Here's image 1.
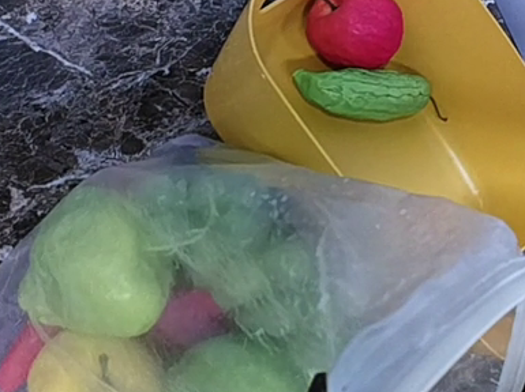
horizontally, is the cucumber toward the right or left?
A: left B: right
B: right
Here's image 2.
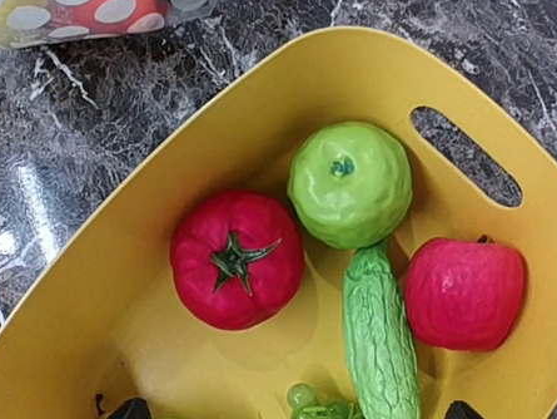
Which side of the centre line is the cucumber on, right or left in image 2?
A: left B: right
B: right
